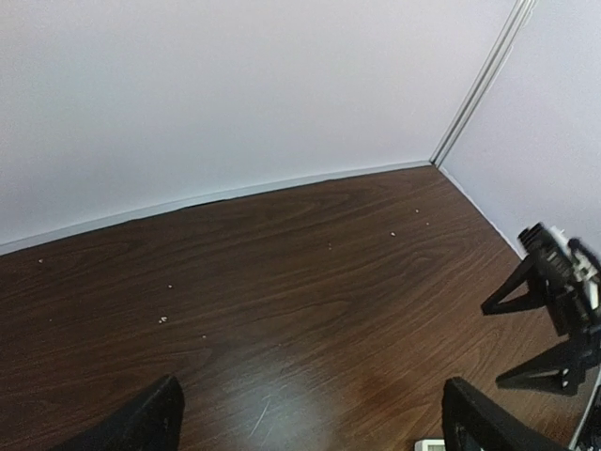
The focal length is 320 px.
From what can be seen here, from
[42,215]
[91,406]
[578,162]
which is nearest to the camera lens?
[91,406]

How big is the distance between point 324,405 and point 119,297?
28.9cm

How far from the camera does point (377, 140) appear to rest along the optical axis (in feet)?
2.174

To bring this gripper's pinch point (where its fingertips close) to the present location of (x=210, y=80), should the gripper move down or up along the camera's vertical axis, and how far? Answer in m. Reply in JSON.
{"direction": "up", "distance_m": 0.263}

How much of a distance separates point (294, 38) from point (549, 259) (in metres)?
0.413

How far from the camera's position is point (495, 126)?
0.690 m

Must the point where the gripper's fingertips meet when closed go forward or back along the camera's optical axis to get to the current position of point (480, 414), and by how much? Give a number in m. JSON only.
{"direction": "back", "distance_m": 0.026}

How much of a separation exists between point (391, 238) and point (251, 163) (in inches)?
11.08

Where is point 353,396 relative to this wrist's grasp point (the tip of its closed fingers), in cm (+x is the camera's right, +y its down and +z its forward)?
(5.5, 14.6, 26.1)

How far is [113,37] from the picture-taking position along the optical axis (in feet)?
0.874

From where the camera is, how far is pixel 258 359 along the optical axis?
35.7 cm

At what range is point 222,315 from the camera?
14.99 inches

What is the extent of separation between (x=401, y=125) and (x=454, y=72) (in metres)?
0.189

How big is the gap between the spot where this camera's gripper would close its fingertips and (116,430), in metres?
0.060

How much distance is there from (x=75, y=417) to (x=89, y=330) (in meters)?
0.110

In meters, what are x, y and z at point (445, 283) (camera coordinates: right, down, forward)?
(0.244, 0.086, 0.524)

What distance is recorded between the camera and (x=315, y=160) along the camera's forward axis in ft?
1.988

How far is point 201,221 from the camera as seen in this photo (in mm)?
469

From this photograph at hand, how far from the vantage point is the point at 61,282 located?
334 mm

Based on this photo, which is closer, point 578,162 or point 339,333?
point 339,333

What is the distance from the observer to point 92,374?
28.0 centimetres

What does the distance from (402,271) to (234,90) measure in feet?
1.277

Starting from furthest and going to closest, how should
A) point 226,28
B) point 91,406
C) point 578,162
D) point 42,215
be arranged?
point 578,162 > point 42,215 > point 226,28 > point 91,406

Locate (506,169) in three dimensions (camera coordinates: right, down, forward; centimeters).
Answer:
(50.7, -16.8, 69.0)

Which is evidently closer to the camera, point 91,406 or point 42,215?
point 91,406

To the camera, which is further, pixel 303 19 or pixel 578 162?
pixel 578 162

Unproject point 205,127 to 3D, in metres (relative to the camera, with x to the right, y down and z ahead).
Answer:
(-0.152, -0.159, 0.431)
